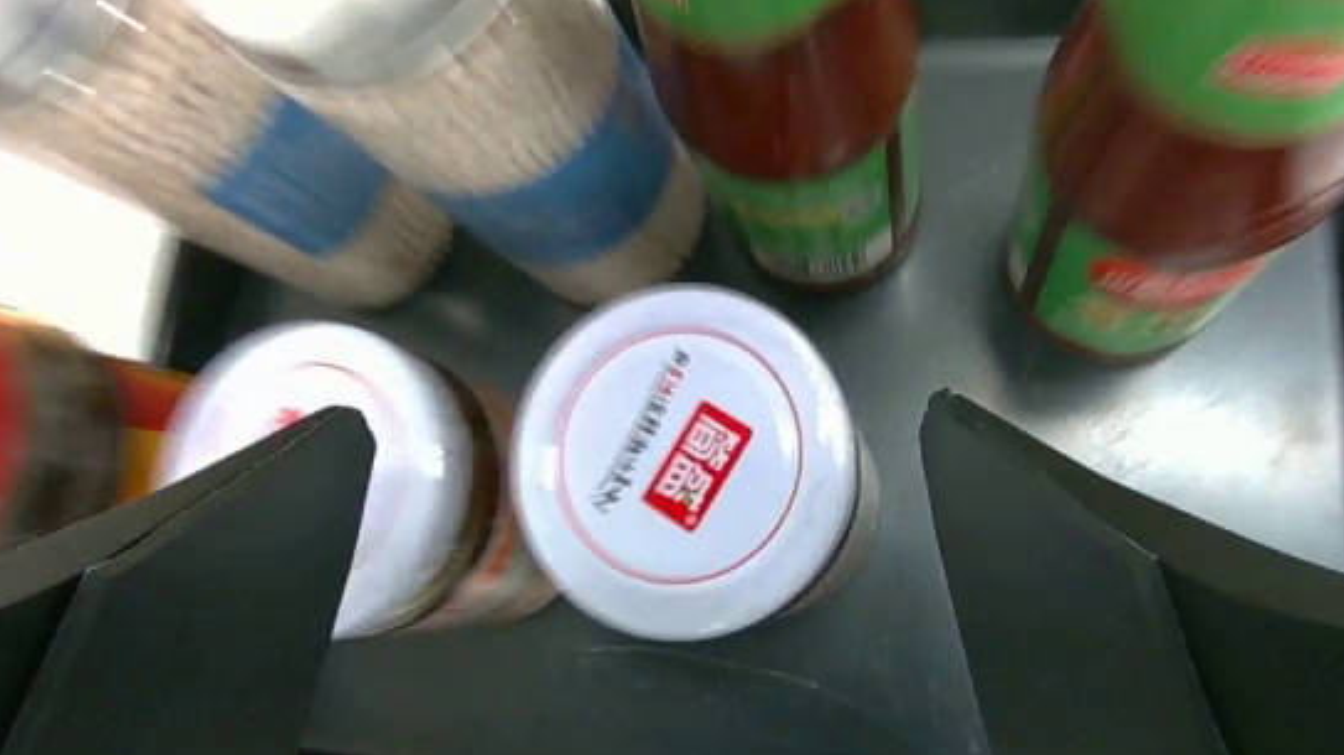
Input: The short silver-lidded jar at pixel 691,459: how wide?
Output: about 6.1 cm
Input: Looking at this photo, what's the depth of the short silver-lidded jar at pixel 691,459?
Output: about 17.0 cm
